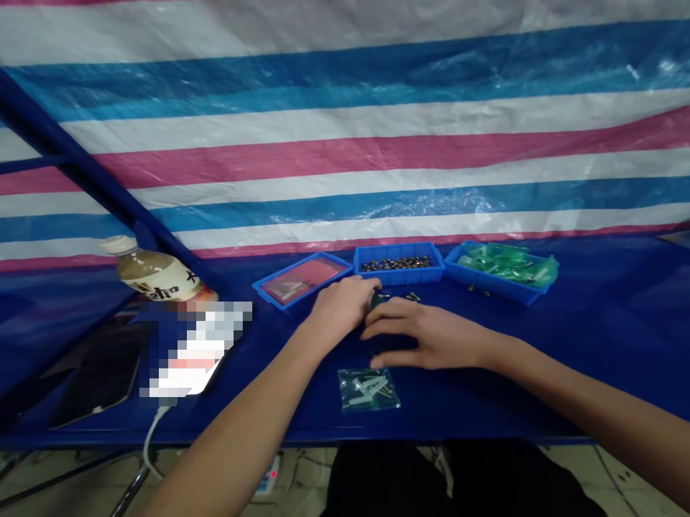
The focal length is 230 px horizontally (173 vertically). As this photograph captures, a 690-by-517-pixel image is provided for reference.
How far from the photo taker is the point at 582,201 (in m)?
0.411

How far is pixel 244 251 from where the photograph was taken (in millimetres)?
551

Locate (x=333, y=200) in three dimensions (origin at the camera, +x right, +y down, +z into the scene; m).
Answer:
(-0.023, -0.166, 0.498)

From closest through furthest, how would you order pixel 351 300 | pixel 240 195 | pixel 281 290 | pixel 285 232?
pixel 351 300 → pixel 281 290 → pixel 240 195 → pixel 285 232

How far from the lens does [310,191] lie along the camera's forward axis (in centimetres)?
47.5

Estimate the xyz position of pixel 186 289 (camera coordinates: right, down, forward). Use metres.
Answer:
(-0.239, 0.063, 0.368)

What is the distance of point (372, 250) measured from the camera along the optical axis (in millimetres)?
434

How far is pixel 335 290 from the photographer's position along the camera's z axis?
29.8 centimetres

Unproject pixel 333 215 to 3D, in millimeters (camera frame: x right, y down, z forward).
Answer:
(-25, -130, 517)

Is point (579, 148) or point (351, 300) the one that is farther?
point (579, 148)

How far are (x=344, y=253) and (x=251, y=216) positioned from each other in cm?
22.6

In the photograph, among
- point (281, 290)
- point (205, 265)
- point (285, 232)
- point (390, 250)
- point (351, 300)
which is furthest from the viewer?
point (205, 265)

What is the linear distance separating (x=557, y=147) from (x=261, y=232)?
23.92 inches

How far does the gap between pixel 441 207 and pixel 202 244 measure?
549mm

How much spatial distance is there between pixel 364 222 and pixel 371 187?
97mm

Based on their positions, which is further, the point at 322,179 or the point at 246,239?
the point at 246,239

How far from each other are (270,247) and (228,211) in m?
0.129

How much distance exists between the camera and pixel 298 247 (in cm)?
54.3

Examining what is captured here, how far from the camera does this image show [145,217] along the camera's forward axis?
476mm

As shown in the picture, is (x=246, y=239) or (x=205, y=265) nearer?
(x=246, y=239)

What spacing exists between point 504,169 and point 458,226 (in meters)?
0.163

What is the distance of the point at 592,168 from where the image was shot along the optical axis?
37.7cm

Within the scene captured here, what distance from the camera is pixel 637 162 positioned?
0.351 meters
